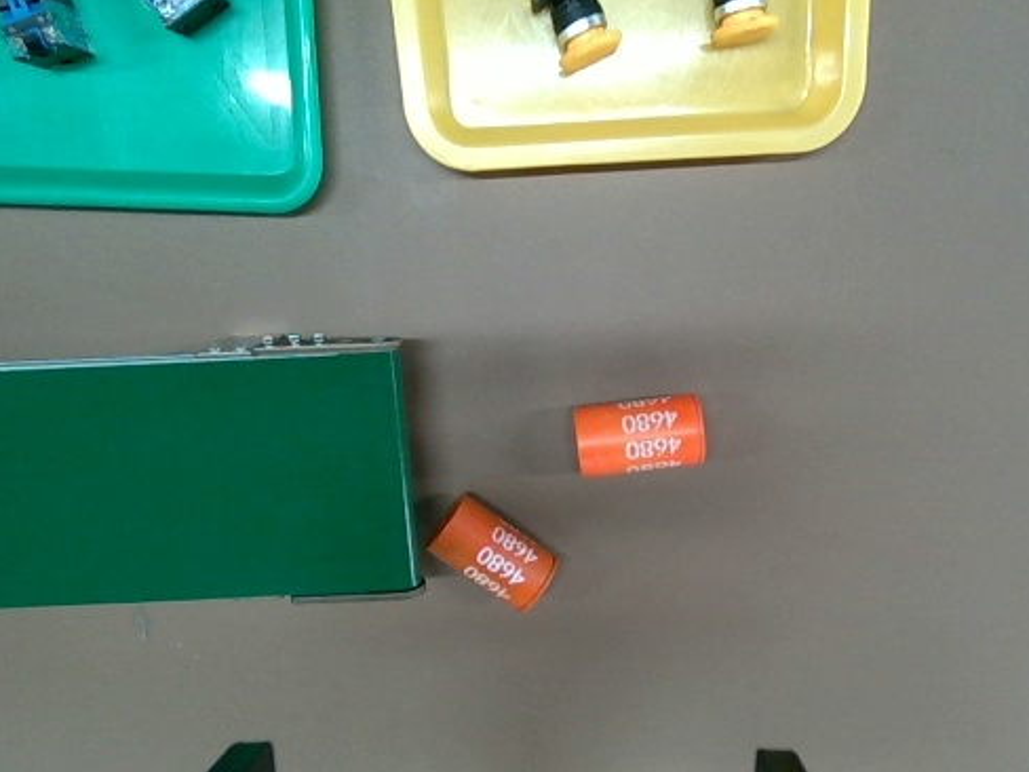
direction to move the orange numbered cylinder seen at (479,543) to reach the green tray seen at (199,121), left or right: left
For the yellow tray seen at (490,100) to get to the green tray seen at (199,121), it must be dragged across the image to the left.
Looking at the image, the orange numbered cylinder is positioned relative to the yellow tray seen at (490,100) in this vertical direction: down.
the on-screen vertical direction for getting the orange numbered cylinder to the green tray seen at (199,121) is up
